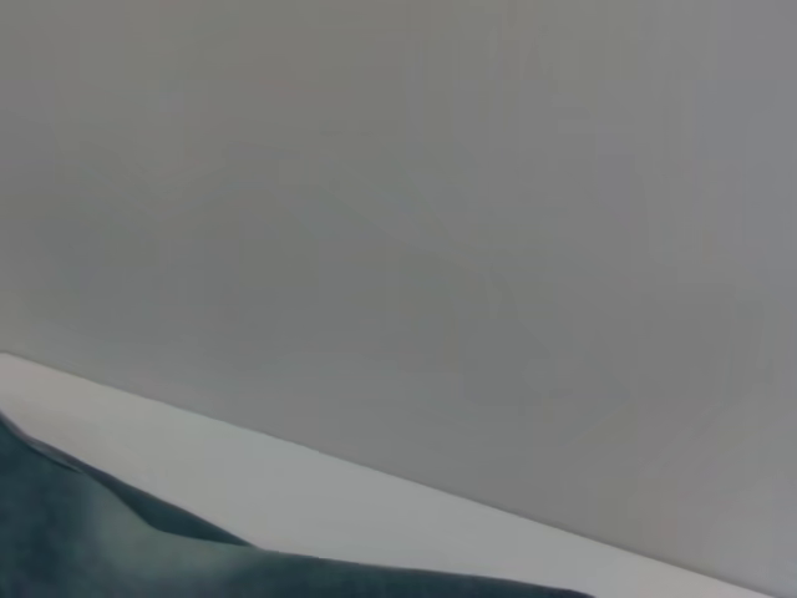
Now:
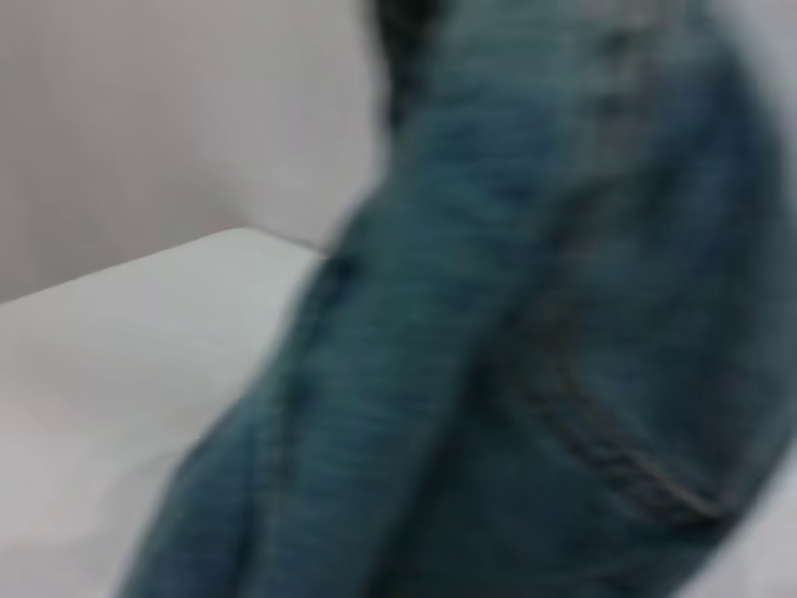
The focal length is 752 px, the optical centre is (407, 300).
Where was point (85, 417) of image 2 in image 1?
out of view
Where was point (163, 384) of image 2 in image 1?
out of view
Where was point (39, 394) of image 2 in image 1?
out of view
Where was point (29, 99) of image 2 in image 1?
out of view
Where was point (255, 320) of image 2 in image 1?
out of view
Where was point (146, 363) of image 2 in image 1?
out of view
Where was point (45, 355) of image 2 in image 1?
out of view
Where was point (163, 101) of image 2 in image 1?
out of view
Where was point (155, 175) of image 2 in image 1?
out of view
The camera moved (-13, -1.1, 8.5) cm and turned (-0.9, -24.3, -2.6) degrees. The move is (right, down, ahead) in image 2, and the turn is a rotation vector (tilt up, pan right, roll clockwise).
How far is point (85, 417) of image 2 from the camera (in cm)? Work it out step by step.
Match in image 1: out of view, so can't triangulate
Depth ≈ 45.2 cm
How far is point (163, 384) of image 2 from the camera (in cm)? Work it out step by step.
Match in image 1: out of view, so can't triangulate
Depth ≈ 47.9 cm
